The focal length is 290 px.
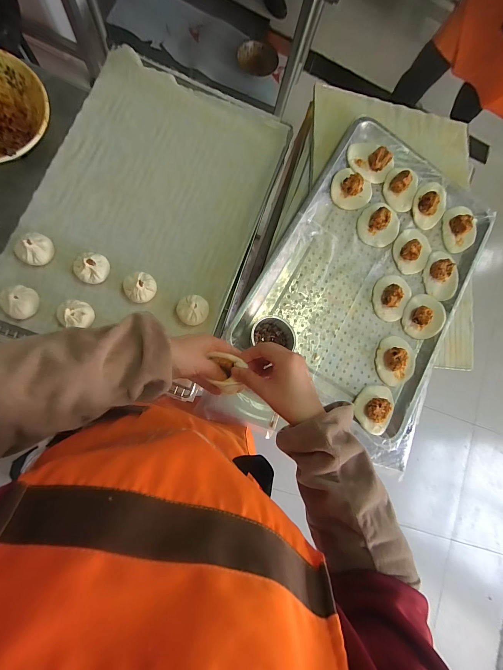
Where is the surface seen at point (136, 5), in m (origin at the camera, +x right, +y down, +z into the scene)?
(-0.452, -1.302, 1.172)

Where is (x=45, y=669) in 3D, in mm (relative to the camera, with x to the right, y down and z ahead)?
(-90, 146, 131)

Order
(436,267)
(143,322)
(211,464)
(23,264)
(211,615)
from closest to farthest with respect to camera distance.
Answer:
(211,615) → (211,464) → (143,322) → (23,264) → (436,267)

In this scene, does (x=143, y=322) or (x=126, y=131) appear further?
(x=126, y=131)

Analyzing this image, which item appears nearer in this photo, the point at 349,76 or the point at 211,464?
the point at 211,464

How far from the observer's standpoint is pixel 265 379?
0.361 meters

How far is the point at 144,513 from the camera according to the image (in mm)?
200

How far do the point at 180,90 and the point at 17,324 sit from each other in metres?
0.532

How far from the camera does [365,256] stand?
1.952 ft

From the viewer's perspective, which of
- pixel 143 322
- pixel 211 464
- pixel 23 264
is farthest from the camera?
pixel 23 264

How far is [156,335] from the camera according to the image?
32.6 cm

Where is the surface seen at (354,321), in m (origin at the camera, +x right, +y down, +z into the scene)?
(0.207, -0.026, 0.582)

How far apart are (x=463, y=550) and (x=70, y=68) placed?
284.1 cm

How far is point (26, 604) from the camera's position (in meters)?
0.142

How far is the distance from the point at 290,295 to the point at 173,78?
19.37 inches

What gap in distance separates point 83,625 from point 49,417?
6.58 inches

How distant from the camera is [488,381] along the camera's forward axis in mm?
1428

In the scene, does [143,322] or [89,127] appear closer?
[143,322]

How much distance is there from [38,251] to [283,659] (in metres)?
0.598

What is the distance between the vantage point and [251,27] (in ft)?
4.661

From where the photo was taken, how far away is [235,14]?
1385 millimetres

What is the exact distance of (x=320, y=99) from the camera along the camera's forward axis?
0.612 m

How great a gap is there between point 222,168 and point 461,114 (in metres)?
1.280
